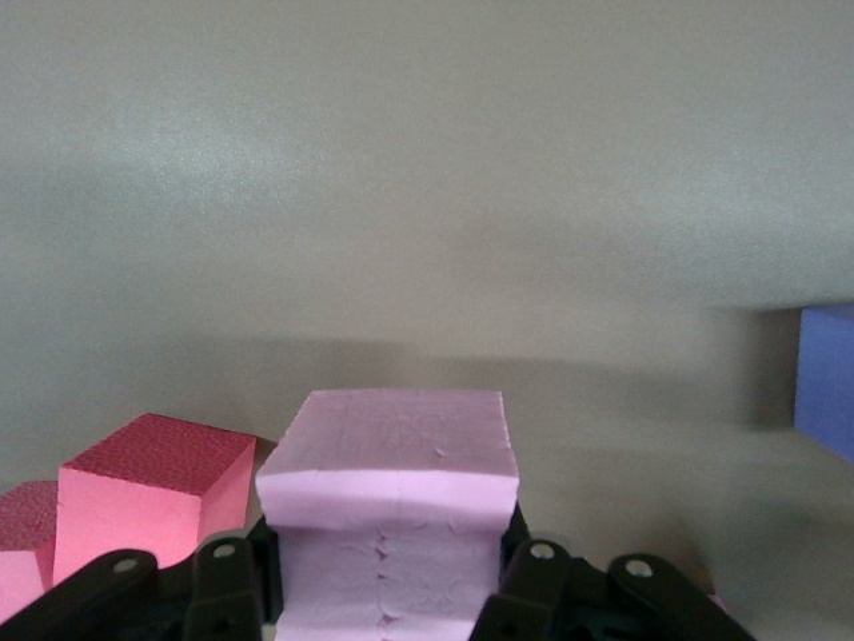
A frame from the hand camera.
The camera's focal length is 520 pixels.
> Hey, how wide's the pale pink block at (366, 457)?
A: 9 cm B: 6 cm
B: 6 cm
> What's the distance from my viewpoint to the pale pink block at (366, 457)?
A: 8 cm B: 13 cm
B: 13 cm
